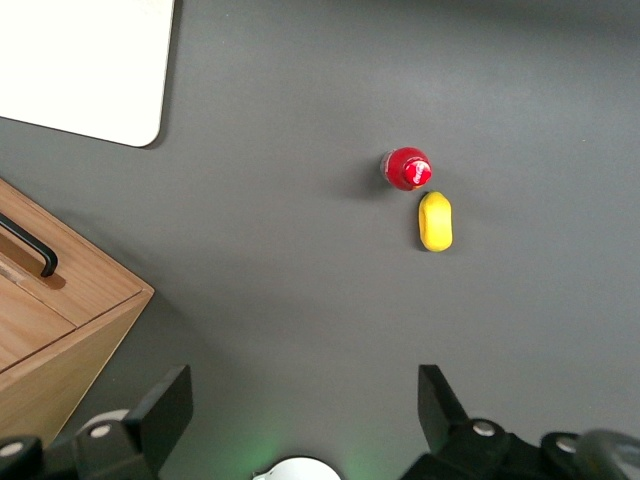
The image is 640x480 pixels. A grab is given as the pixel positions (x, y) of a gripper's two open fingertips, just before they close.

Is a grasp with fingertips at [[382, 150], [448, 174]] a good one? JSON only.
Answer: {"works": true}

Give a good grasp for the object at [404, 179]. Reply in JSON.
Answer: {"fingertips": [[399, 200], [411, 144]]}

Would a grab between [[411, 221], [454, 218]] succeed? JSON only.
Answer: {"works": true}

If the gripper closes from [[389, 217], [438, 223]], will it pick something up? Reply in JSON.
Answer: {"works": false, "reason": "finger_hits_object"}

